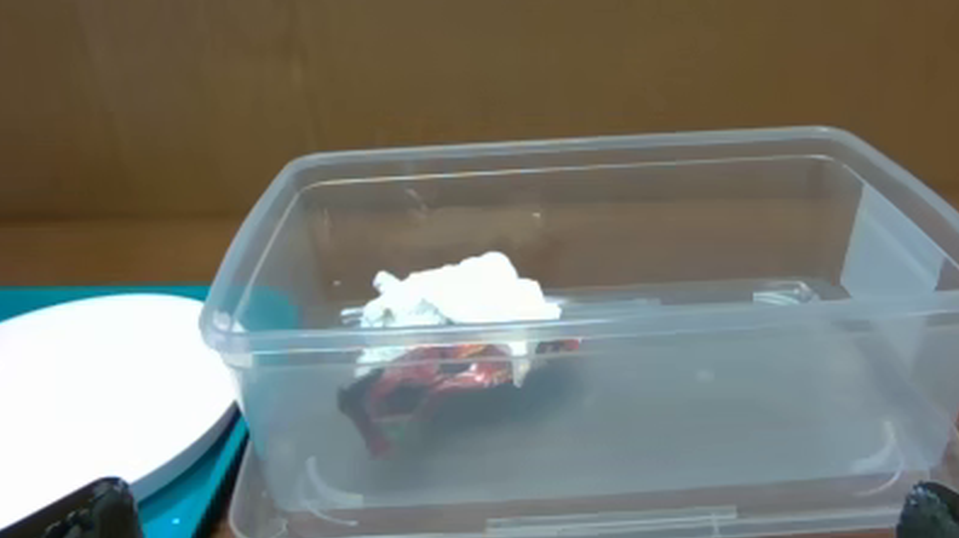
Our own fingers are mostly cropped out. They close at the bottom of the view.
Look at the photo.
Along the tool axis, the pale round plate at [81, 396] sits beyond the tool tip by 264 millimeters.
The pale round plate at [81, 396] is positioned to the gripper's left.
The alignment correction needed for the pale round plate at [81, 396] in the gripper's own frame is 229 millimeters to the left and 176 millimeters down.
